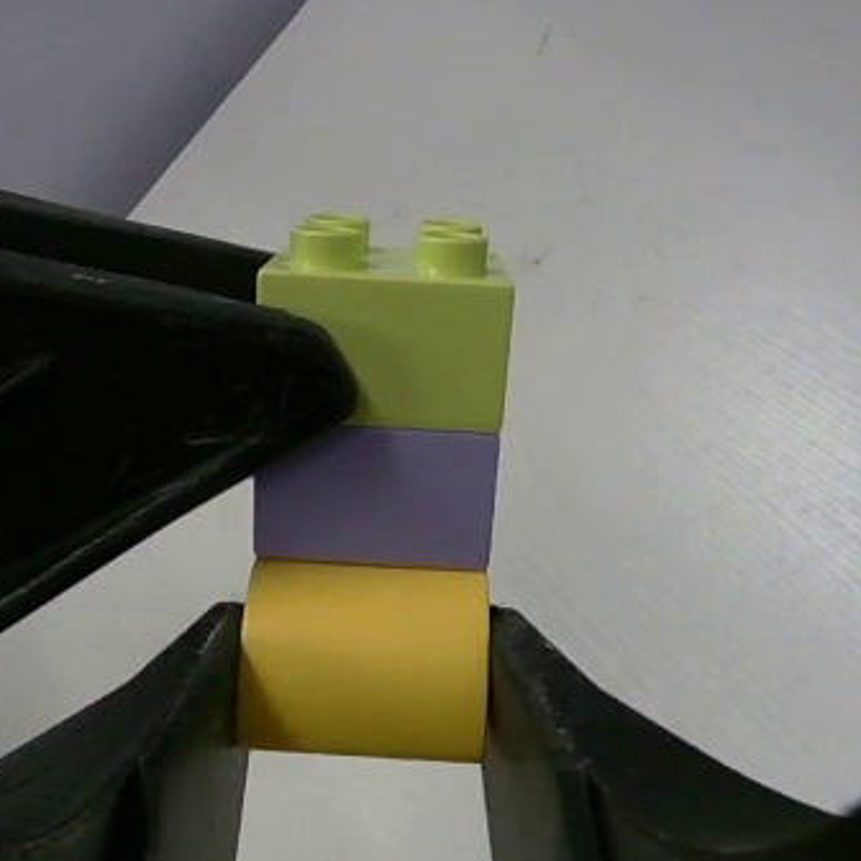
Q: Which has less clearance from the photo's top edge, the green brick at column 418, row 316 or the lavender brick at column 375, row 495?
A: the green brick
Q: A scanner reads this picture one horizontal line at a time, beginning with the bottom line. Which of the lavender brick at column 375, row 495 or the green brick at column 418, row 316 does it reach first?
A: the lavender brick
